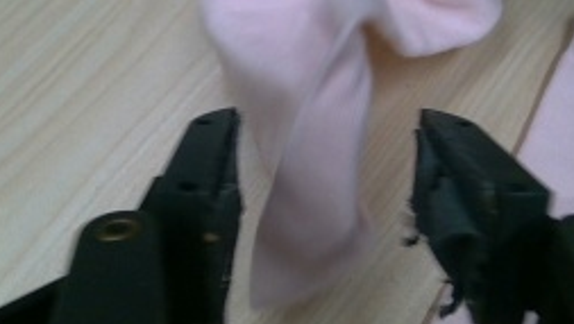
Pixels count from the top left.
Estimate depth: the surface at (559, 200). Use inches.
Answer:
6.0 inches
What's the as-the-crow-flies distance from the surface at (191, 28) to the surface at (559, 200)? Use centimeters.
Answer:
14.0 centimeters
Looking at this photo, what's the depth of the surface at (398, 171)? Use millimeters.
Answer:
161 millimeters
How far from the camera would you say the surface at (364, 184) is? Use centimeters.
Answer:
16.0 centimeters
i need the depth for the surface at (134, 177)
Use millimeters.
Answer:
166 millimeters
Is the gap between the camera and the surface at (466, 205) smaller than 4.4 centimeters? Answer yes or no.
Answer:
no
